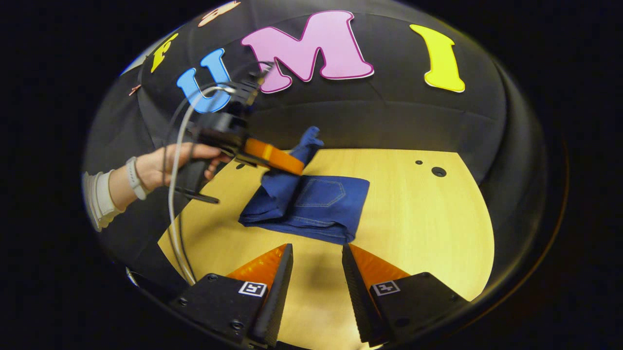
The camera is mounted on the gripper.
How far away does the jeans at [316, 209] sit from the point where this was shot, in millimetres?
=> 370 millimetres
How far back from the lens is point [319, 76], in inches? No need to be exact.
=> 14 inches
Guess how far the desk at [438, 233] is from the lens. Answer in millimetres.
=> 255 millimetres
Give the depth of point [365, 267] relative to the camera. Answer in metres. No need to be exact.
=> 0.10 metres
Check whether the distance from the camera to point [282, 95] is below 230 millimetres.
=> no
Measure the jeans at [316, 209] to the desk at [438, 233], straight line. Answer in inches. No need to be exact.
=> 12 inches
